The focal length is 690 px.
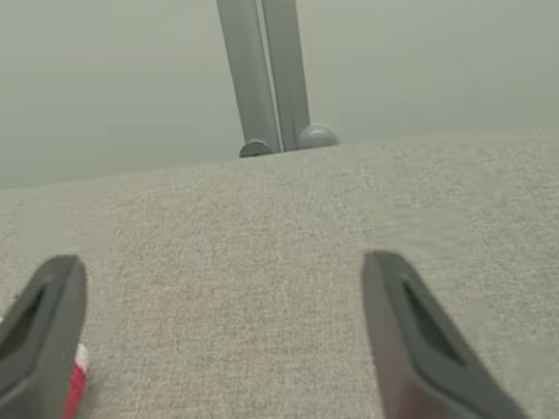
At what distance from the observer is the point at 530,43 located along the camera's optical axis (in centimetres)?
68.8

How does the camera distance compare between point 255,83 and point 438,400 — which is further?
point 255,83

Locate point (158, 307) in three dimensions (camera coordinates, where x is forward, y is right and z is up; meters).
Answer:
(0.306, -0.054, -0.045)

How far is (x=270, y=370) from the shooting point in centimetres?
26.5

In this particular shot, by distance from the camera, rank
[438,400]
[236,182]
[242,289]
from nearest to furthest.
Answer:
[438,400] < [242,289] < [236,182]

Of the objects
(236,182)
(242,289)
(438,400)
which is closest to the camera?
(438,400)

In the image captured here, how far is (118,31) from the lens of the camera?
68.1 centimetres

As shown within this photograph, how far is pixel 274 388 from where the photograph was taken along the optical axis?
25.7cm

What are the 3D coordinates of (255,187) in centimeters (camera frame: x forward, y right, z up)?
(40.2, -1.4, 1.2)

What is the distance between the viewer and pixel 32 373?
0.264 feet

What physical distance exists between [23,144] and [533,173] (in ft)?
1.859

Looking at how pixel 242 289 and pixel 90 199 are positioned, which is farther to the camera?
pixel 90 199

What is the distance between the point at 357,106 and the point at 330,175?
340mm

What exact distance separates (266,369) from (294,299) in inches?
1.65

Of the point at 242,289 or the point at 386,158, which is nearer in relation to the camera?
the point at 242,289

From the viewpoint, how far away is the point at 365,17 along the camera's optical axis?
67.8 centimetres

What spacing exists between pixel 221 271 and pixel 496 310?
120 mm

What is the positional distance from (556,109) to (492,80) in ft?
0.238

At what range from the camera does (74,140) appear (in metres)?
0.745

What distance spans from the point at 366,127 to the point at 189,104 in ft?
0.615

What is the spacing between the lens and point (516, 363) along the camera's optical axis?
0.255 meters

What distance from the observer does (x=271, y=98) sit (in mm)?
723

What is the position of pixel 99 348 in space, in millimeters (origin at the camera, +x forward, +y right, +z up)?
(287, -76, -60)
